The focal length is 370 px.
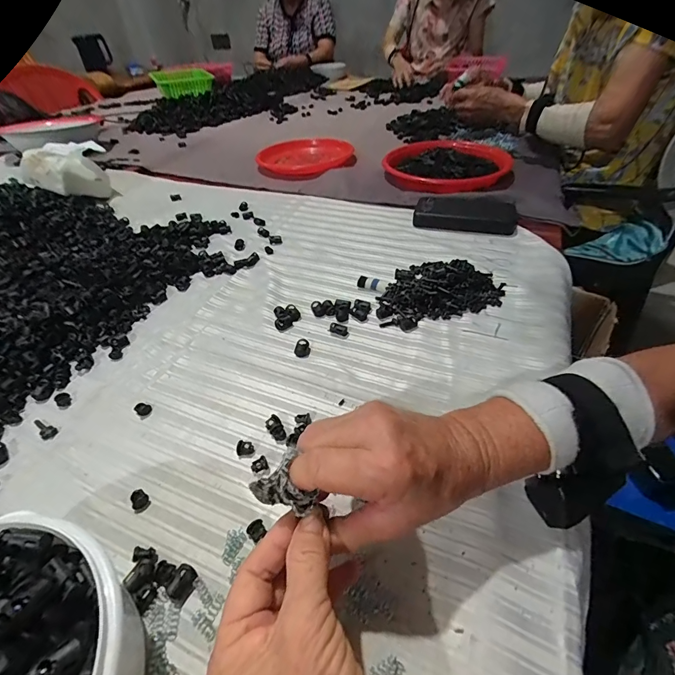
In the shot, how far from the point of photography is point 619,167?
58.6 centimetres

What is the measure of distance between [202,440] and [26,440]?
0.162 meters

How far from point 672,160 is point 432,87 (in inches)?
22.14

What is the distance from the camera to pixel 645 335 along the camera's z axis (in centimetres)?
98.1

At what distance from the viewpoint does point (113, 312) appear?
1.455 ft

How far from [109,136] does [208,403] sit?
101.6cm

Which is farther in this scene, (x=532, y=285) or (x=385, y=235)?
(x=385, y=235)

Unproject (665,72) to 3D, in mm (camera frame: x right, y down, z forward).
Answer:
(383, -309, 431)

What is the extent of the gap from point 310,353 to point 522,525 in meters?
0.241

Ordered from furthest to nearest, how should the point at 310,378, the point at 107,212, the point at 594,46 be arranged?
the point at 107,212 > the point at 594,46 > the point at 310,378

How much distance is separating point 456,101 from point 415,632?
78.1 cm

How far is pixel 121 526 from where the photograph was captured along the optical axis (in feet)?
0.916

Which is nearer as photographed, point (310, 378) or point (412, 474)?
point (412, 474)

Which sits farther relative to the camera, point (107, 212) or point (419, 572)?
point (107, 212)

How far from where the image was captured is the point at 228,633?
176 millimetres

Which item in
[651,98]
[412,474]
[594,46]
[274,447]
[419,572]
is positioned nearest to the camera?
[412,474]

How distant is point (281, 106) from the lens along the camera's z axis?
1109 mm

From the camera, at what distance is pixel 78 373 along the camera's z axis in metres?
0.394

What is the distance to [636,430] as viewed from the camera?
24.7 cm

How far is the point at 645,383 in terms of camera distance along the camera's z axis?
0.250m

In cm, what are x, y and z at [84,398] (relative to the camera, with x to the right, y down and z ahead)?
(-25.3, 6.1, 37.0)

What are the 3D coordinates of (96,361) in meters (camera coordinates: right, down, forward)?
(-0.265, 0.026, 0.407)

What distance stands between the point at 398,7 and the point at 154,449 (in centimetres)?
134.6
